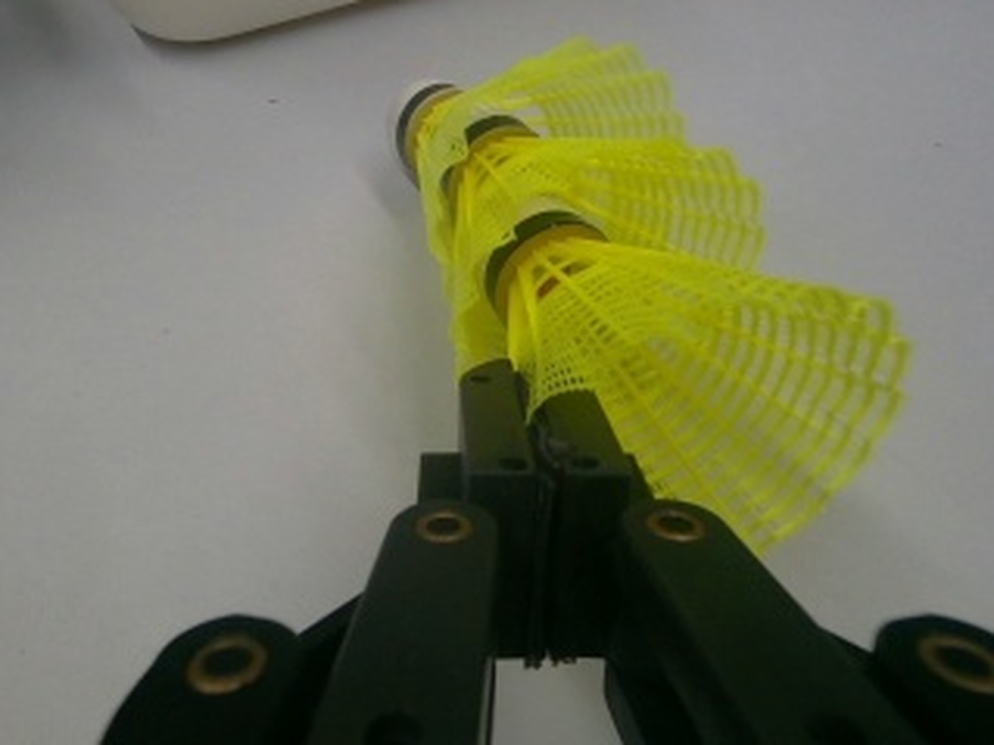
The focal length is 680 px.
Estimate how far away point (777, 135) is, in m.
0.210
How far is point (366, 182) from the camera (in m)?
0.198
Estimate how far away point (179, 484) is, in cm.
14.1
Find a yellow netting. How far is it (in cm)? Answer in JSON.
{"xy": [740, 363], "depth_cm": 14.2}
